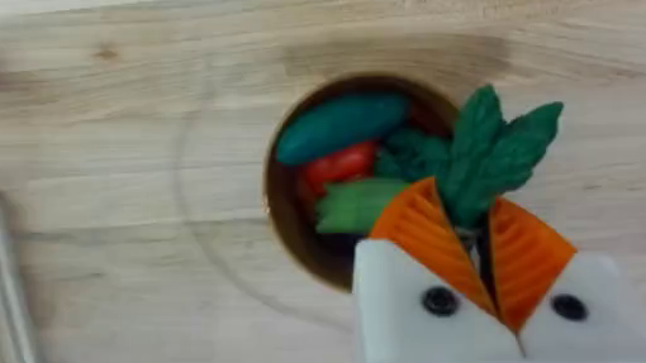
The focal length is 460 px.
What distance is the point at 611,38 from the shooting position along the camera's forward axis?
1.188 feet

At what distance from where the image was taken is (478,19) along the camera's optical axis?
37.8cm

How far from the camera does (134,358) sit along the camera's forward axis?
1.382ft

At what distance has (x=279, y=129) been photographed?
1.004ft

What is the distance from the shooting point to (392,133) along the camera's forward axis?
1.072ft

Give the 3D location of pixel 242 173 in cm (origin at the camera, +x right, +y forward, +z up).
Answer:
(-7.0, 40.5, 0.6)

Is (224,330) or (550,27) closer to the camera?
(550,27)

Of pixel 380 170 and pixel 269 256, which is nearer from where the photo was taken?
pixel 380 170

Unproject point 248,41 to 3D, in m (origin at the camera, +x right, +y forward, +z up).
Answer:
(-0.064, 0.407, 0.121)

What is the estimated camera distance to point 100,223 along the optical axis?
431 millimetres

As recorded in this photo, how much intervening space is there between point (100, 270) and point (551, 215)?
398 mm

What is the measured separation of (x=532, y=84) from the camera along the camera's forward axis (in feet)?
1.211

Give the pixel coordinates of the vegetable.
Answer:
(494, 147)

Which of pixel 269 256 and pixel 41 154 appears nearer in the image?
pixel 269 256

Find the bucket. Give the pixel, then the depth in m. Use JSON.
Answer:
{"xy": [276, 210], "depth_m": 0.312}

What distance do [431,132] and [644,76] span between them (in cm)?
17.9

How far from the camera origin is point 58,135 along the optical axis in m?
0.440

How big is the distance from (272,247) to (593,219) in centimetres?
26.3

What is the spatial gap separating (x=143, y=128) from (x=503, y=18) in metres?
0.323
